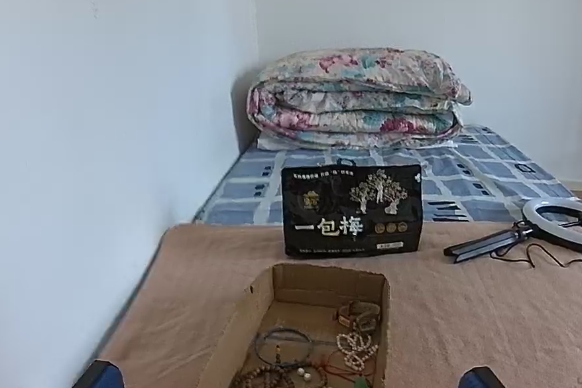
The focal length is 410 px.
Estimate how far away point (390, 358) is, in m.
0.468
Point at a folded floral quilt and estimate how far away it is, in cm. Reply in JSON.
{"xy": [355, 99], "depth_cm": 123.4}
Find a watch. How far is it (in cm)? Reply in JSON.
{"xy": [362, 314], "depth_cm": 49.8}
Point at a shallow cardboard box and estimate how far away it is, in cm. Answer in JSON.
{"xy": [219, 374], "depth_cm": 41.4}
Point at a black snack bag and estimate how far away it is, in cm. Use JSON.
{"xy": [352, 211], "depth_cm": 65.4}
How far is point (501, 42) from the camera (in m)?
1.450
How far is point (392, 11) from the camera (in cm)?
145.9
